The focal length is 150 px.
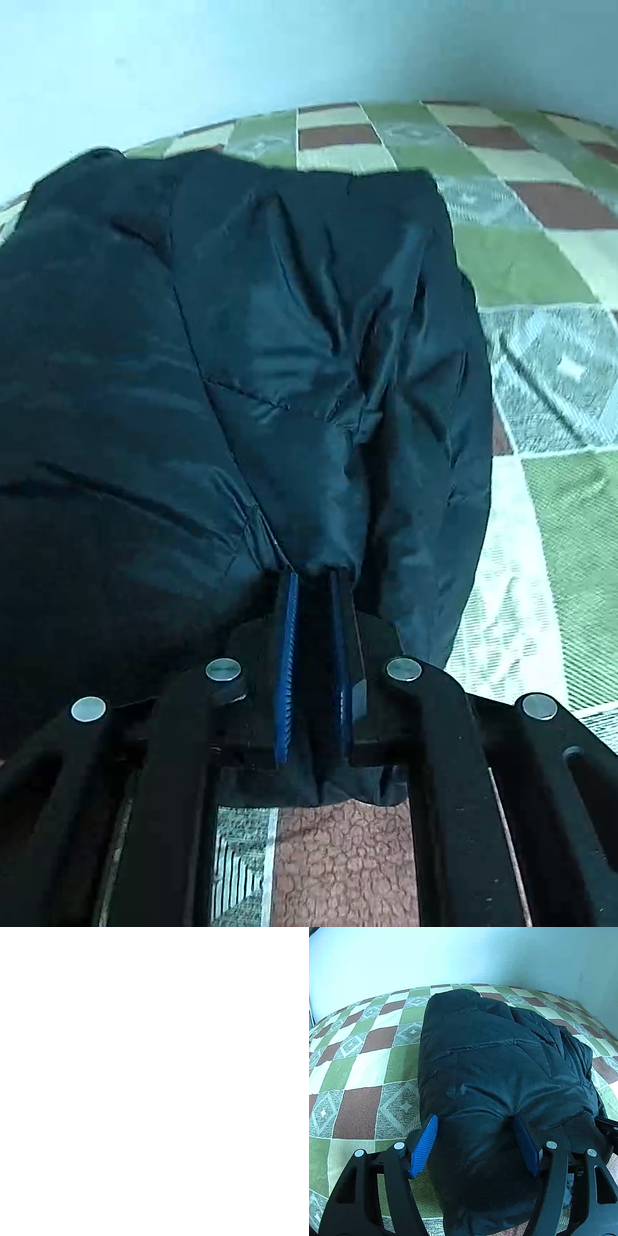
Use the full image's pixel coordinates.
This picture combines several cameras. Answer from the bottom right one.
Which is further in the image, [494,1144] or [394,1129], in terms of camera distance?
[394,1129]

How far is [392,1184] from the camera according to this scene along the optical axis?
46 mm

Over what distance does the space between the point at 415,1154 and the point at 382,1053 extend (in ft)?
0.98

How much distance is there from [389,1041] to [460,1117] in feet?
1.03

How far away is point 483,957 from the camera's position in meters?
0.56

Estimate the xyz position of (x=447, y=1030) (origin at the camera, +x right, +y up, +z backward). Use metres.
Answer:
(-0.020, 0.060, -0.167)

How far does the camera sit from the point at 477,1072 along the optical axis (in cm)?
12.6

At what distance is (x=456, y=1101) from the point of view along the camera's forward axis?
0.12 metres

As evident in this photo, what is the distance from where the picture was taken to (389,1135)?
0.601 feet

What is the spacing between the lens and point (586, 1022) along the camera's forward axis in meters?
0.49

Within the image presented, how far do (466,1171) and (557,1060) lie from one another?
0.482 ft

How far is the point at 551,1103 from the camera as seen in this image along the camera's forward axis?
116mm

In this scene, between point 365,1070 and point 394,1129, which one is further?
point 365,1070

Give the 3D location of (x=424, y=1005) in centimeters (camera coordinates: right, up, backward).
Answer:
(-14.3, 26.9, -45.8)

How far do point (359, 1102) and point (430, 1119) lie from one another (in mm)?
198

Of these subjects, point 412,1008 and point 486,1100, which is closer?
point 486,1100

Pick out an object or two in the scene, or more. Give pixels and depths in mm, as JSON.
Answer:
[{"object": "large black padded jacket", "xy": [500, 1074], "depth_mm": 126}, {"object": "checkered bedspread", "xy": [357, 1079], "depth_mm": 249}, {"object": "pale wall", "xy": [452, 955], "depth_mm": 544}]

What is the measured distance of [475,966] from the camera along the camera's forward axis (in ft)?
1.97
